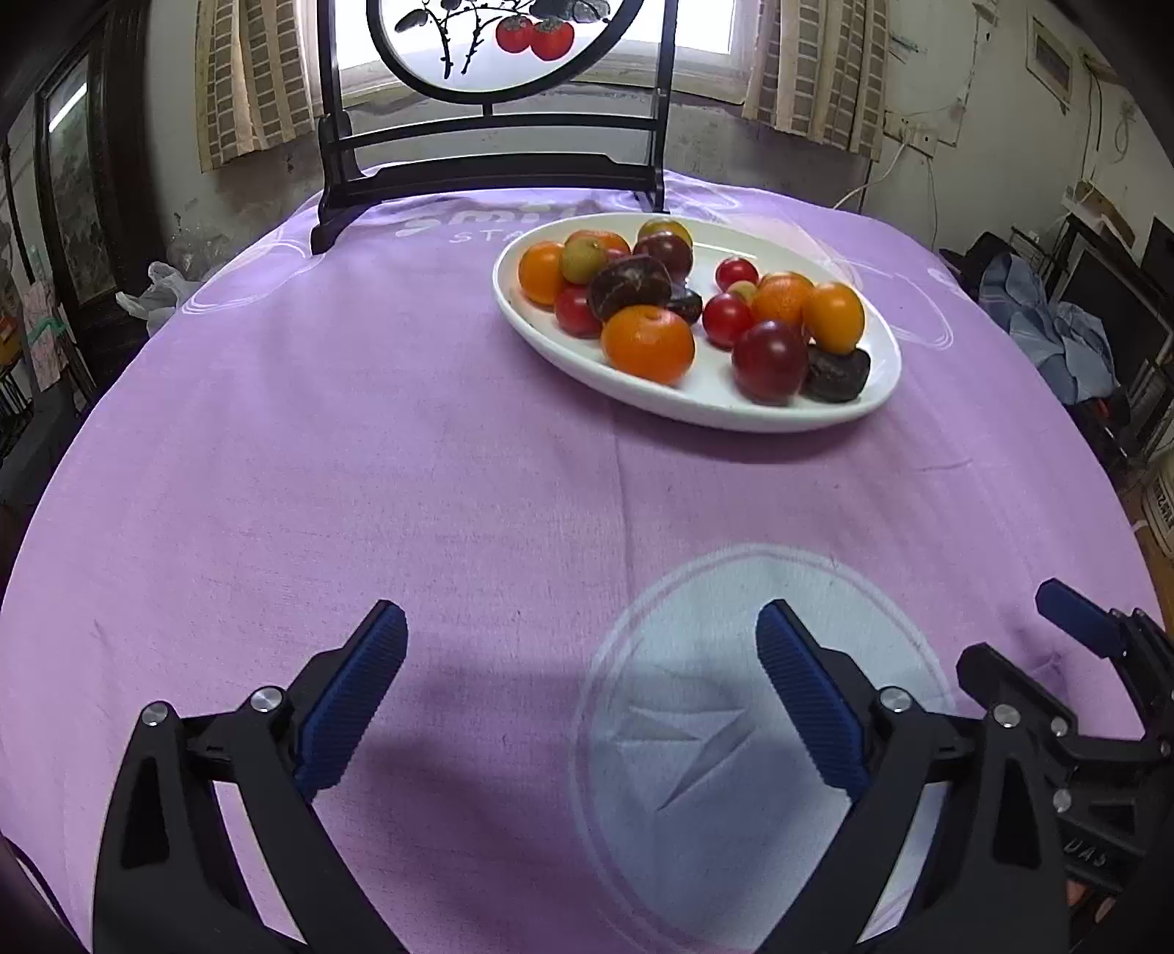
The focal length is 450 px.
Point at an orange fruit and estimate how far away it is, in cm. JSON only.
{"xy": [650, 343], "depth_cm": 19.1}
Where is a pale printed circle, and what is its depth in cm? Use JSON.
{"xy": [703, 803], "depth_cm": 11.0}
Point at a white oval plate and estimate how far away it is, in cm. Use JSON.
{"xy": [580, 362], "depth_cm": 17.9}
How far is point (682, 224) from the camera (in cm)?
32.4
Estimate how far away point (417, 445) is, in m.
0.194
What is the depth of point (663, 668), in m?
0.140
